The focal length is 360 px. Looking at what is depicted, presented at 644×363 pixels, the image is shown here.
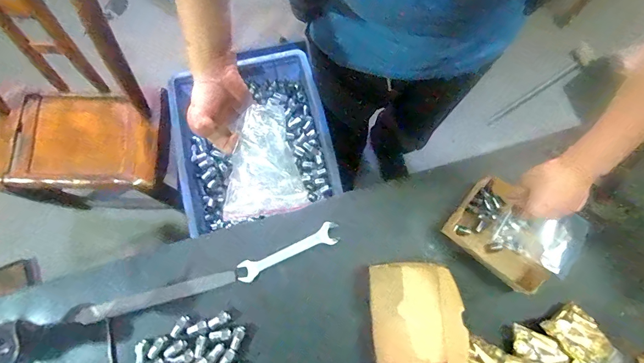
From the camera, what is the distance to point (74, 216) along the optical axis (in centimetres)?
132.4

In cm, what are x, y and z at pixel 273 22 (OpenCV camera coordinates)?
(-17.9, -59.1, 134.3)

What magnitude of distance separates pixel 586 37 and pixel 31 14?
1.066m

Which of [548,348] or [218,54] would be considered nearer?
[218,54]

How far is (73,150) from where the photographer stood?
0.906 m

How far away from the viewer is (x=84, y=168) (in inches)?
35.21

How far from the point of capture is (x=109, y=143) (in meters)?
0.910

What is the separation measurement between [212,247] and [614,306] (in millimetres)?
709

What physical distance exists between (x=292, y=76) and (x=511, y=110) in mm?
483

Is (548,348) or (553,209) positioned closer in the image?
(553,209)

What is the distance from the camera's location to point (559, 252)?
55.3 centimetres

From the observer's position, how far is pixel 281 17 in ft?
4.427

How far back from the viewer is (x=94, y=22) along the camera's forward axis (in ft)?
2.337

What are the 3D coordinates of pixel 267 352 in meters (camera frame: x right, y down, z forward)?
(-0.085, 0.270, 0.568)

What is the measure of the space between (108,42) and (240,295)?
59.9 centimetres

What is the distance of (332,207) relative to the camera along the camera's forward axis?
0.711 metres

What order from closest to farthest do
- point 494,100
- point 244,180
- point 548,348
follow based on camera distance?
point 244,180, point 548,348, point 494,100

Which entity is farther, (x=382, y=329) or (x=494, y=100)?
(x=494, y=100)

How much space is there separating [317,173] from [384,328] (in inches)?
13.01

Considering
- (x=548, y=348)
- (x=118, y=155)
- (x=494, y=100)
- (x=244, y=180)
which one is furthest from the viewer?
(x=118, y=155)

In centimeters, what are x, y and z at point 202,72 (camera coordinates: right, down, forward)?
(-14.1, -12.8, 42.6)

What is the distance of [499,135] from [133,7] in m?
1.384

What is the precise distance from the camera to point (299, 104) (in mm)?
825
